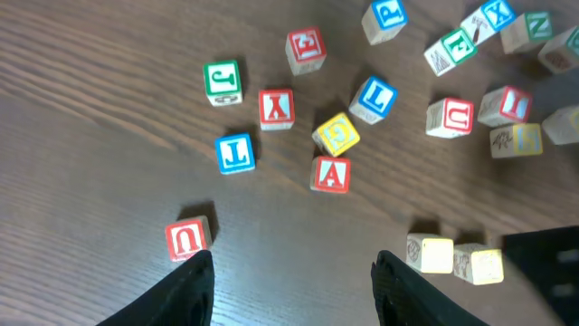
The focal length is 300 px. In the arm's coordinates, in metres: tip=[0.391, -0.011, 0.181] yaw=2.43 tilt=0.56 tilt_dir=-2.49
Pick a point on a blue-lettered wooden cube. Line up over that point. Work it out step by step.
Blue-lettered wooden cube: at (236, 159)
Going straight down, the gripper lands at: (265, 216)
Error right in the image ≈ -0.026 m
Error up in the image ≈ 0.052 m
Image right, in the arm's axes = (cos(yaw), sin(yaw)) = (cos(2.43), sin(2.43)) = (-0.757, 0.653)
Image up, in the arm's axes = (-sin(yaw), cos(yaw)) = (-0.653, -0.757)
Move = error right × image right + error up × image up = -0.026 × (-0.757, 0.653) + 0.052 × (-0.653, -0.757) = (-0.014, -0.056) m
New position = tip + move = (0.391, -0.011) + (-0.014, -0.056) = (0.377, -0.067) m
Length of the move = √((-0.014)² + (-0.056)²) = 0.058 m
Lined up before the move (within 0.02 m)? 0.058 ≥ 0.02, so no
